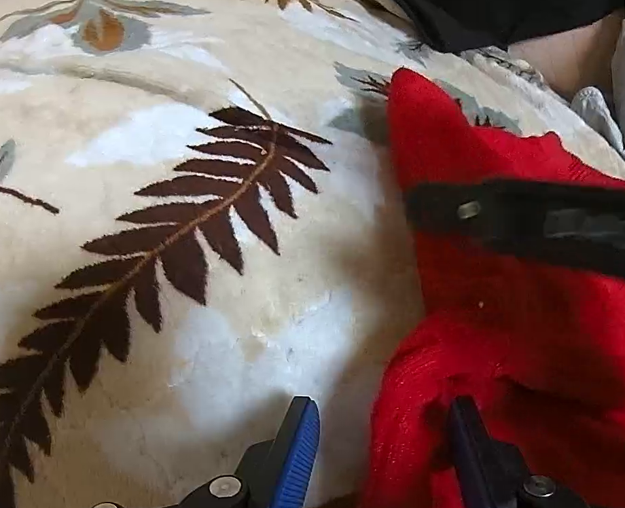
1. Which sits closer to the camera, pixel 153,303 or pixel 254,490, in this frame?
pixel 254,490
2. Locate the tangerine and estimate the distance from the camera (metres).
not in frame
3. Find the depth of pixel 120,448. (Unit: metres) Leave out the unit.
0.101
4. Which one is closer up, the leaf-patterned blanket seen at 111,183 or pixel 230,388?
pixel 230,388
